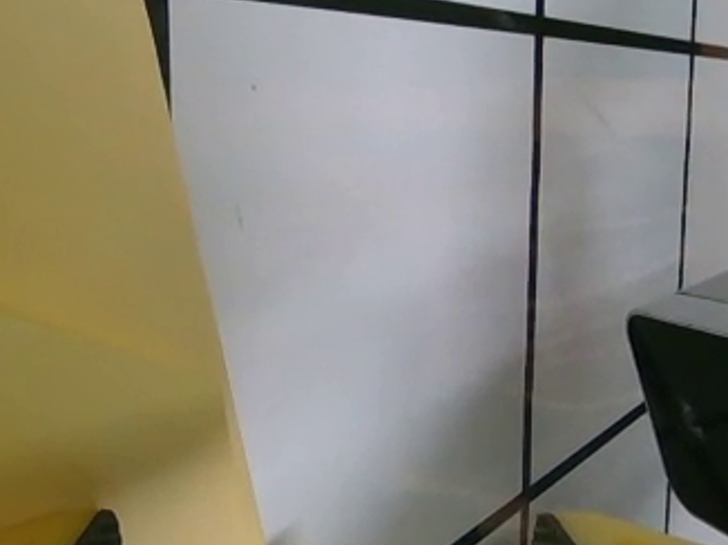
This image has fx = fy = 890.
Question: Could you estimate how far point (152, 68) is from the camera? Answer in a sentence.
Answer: The camera sees point (152, 68) at a depth of 3.9 in.

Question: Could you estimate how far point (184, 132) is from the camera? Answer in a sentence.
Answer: The camera sees point (184, 132) at a depth of 4.2 in.

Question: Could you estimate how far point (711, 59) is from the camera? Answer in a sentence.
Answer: The camera sees point (711, 59) at a depth of 10.7 in.

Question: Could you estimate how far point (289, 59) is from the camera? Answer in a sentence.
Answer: The camera sees point (289, 59) at a depth of 4.7 in.

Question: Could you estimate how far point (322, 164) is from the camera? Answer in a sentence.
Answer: The camera sees point (322, 164) at a depth of 5.0 in.

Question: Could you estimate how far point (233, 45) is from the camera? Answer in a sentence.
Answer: The camera sees point (233, 45) at a depth of 4.3 in.

